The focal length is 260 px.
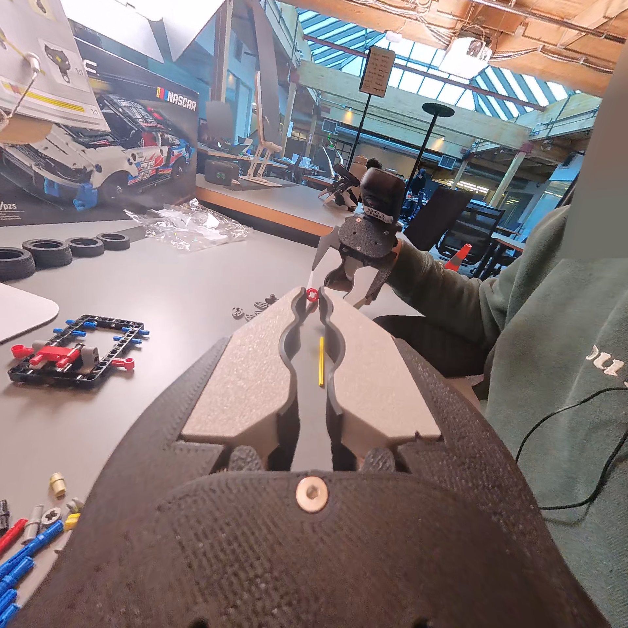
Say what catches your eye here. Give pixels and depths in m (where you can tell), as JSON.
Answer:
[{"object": "black frame assembly", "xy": [76, 350], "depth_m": 0.205}, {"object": "set box", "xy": [102, 153], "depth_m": 0.458}, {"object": "plastic bag", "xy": [190, 224], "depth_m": 0.556}, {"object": "small red bush", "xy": [312, 294]}, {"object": "yellow axle", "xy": [321, 360]}]

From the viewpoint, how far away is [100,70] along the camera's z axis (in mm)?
412

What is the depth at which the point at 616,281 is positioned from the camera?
221 millimetres

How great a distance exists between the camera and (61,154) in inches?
16.22

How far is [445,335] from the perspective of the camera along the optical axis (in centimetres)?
40.5

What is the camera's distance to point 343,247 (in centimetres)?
34.0

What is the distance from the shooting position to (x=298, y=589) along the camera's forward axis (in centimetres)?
4.0

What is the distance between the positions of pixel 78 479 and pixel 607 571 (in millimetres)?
315

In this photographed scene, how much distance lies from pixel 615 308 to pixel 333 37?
704.3 cm

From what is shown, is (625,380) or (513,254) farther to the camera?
(513,254)

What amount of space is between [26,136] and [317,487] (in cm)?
39.9

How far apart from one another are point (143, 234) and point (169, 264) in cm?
13.9

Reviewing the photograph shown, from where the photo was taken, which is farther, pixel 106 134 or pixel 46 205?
pixel 106 134

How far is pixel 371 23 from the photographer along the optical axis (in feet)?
12.479

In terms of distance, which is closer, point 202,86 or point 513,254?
point 513,254

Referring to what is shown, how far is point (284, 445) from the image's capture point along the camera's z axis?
208 mm

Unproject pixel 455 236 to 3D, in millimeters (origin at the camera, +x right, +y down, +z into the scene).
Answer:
(1814, -994, 3370)

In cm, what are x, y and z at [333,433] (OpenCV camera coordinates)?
(0.6, 3.6, 7.9)
